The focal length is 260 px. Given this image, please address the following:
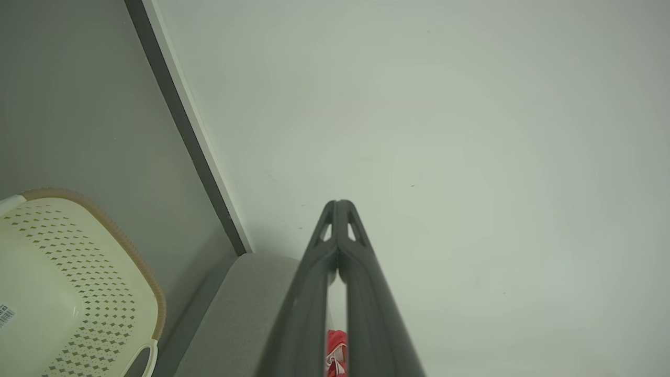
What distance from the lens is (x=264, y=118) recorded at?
1.913 ft

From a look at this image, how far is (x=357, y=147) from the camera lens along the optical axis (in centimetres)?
58.3

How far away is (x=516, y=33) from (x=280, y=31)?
1.367ft

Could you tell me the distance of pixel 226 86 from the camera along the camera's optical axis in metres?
0.550

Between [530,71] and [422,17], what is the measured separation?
0.213 metres

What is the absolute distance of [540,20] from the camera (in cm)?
38.6

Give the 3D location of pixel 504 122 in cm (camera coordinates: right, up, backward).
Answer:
(32.2, 14.8, -47.4)

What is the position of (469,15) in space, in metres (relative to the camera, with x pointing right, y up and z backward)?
(0.226, 0.308, -0.412)

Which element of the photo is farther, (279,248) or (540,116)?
(279,248)

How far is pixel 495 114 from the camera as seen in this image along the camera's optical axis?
471 mm

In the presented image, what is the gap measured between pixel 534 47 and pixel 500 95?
0.283ft

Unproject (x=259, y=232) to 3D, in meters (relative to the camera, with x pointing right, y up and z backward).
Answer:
(-0.229, -0.098, -0.770)

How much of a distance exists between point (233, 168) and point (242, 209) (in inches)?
5.12

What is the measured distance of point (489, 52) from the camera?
16.81 inches

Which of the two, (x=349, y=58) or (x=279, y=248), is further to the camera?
(x=279, y=248)

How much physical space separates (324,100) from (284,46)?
0.130 meters

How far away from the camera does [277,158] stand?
63.6cm

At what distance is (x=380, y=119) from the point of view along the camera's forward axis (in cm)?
53.9

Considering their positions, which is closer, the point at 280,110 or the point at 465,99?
the point at 465,99

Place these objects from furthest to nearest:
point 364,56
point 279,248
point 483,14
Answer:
point 279,248 → point 364,56 → point 483,14

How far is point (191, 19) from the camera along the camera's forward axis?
0.480 metres

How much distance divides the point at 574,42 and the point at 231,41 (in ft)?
2.017

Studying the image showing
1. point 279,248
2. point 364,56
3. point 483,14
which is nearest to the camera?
point 483,14
